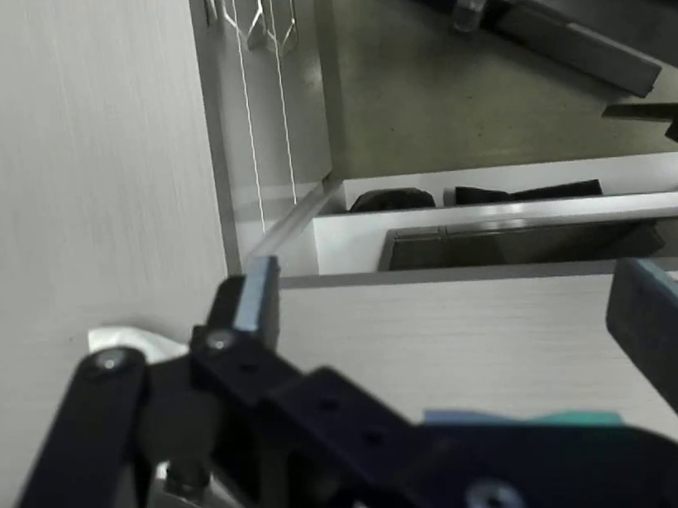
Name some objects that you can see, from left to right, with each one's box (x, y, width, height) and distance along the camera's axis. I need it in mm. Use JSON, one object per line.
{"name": "black object", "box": [349, 188, 87, 25], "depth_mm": 1396}
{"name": "black object", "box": [455, 179, 148, 27], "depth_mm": 1386}

